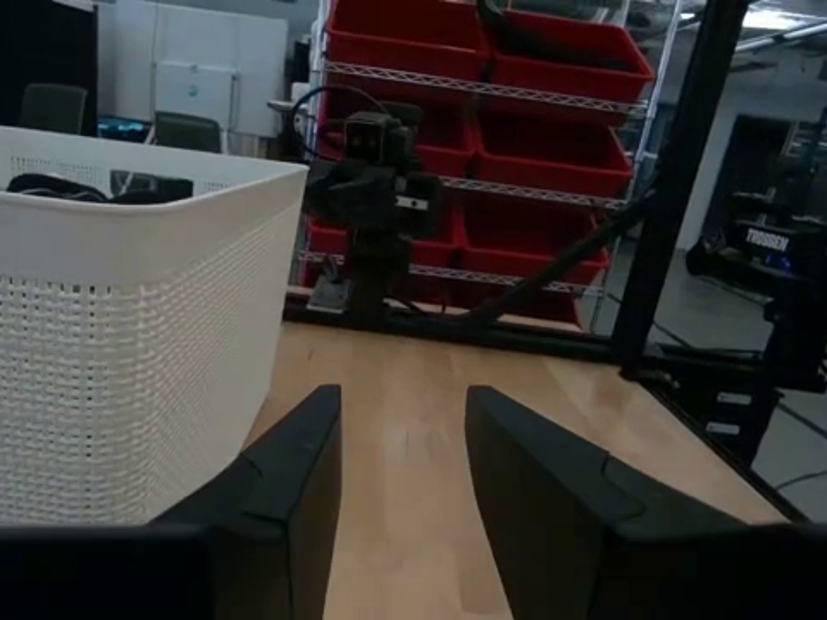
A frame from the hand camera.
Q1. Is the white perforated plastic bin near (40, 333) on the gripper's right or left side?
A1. Hmm, left.

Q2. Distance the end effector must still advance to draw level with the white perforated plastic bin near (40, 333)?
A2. 7.9 centimeters forward.

